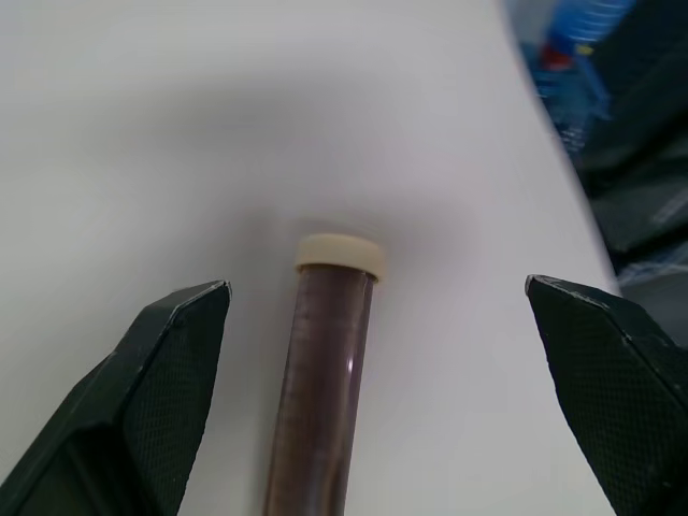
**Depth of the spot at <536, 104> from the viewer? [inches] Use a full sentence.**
The spot at <536, 104> has a depth from the camera of 9.1 in.

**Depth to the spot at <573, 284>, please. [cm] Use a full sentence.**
The estimated depth of the spot at <573, 284> from the camera is 9.0 cm.

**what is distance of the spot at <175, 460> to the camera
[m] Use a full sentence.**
Along the camera's viewing axis, the spot at <175, 460> is 0.069 m out.

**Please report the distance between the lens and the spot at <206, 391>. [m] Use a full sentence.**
The spot at <206, 391> lies at roughly 0.084 m from the camera.

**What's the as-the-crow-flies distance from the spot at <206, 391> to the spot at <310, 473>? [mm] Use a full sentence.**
The distance from the spot at <206, 391> to the spot at <310, 473> is 69 mm.

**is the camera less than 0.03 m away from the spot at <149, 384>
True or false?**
false

